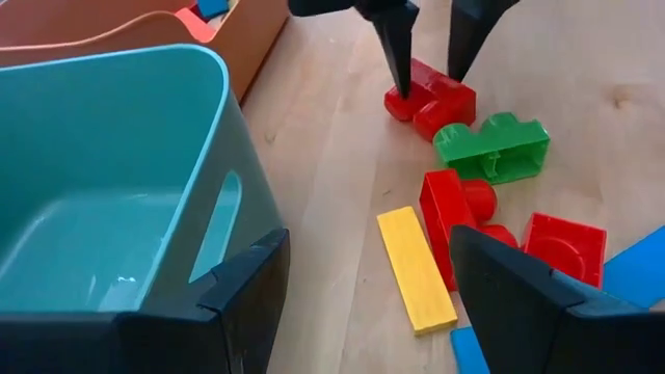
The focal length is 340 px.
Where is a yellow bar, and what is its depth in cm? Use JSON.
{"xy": [430, 310], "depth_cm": 17.5}
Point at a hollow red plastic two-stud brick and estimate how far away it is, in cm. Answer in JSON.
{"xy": [437, 105], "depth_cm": 23.5}
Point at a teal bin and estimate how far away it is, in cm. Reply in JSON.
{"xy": [137, 202], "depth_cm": 28.1}
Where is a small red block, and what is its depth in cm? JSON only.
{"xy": [564, 242], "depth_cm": 16.2}
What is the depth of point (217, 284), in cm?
6.9
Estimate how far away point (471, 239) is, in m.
0.093
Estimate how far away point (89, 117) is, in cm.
22.3
